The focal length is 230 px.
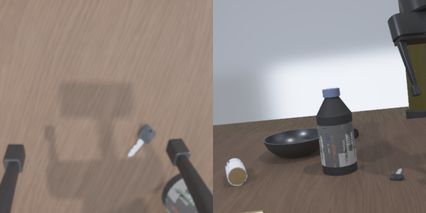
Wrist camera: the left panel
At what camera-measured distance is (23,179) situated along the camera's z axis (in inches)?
10.02

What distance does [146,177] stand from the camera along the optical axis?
28.3 cm

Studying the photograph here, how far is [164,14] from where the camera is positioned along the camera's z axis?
0.844ft

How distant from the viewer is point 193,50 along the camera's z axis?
0.887 feet

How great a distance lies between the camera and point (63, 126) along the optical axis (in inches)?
10.00

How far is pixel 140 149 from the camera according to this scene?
0.28m

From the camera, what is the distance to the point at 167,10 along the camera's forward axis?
0.844 ft

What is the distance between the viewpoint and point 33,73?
240 mm

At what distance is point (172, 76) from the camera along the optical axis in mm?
270
